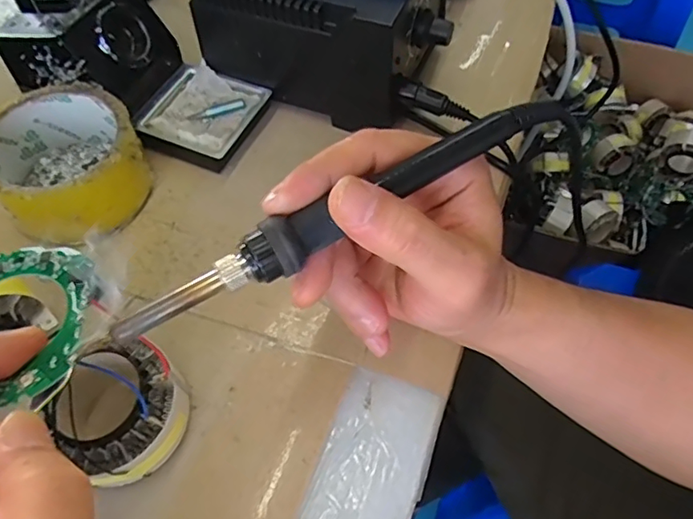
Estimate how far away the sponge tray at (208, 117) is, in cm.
36.9
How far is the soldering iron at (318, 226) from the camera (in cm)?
20.5
